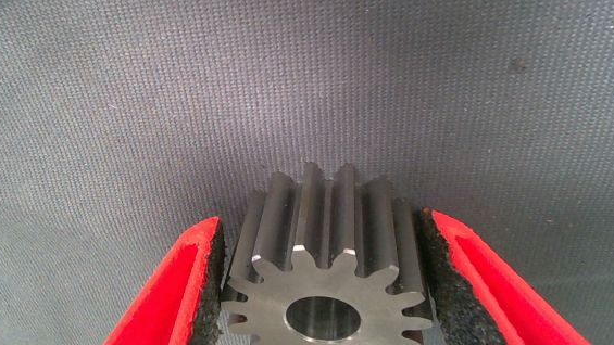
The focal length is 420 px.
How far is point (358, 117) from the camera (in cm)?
8.5
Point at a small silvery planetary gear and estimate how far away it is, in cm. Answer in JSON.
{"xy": [326, 290], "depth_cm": 7.7}
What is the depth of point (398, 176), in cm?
9.2
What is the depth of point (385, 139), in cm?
8.7
